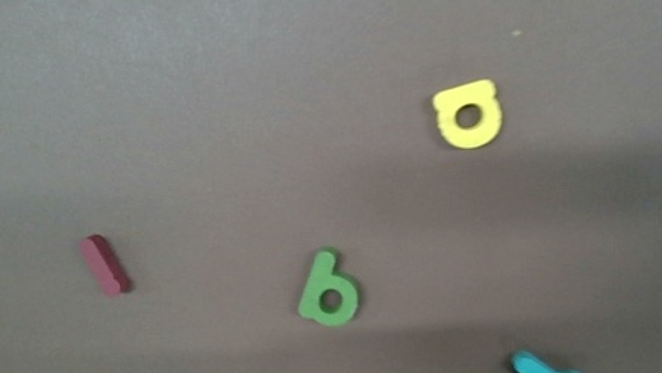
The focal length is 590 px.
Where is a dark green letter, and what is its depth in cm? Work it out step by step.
Pixel: (329, 288)
Opposite edges: (306, 279), (359, 297)
Size in pixels = √((359 - 306)² + (297 - 279)²) = 56 px
True size ≈ 2.5 cm
Depth = focal length × true size / size in pixels = 590 × 2.5 / 56 = 26.3 cm
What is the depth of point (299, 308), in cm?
26.1
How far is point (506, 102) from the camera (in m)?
0.239
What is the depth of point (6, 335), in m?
0.280
